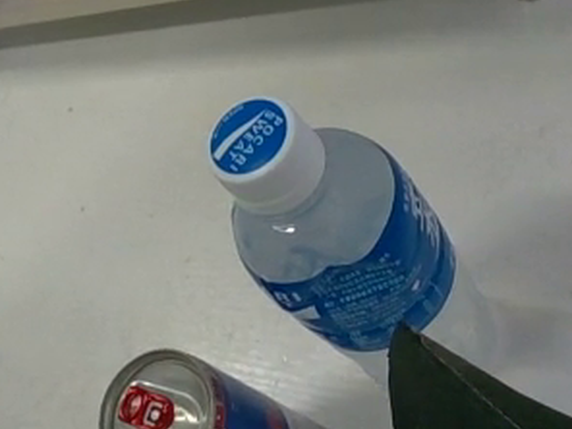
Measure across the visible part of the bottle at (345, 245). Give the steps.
Real size ≈ 5.9 cm
Endpoints: (273, 299), (418, 193)
Apparent size = √((418 - 273)² + (299 - 193)²) = 180 px
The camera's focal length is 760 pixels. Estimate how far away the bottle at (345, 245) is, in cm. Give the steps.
Distance = focal length × real size / apparent size = 760 × 5.9 / 180 = 24.9 cm
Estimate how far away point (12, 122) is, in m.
0.616
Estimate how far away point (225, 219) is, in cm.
47.1
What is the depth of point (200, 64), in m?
0.533
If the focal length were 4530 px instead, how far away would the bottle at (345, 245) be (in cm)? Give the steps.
Distance = focal length × real size / apparent size = 4530 × 5.9 / 180 = 148.5 cm
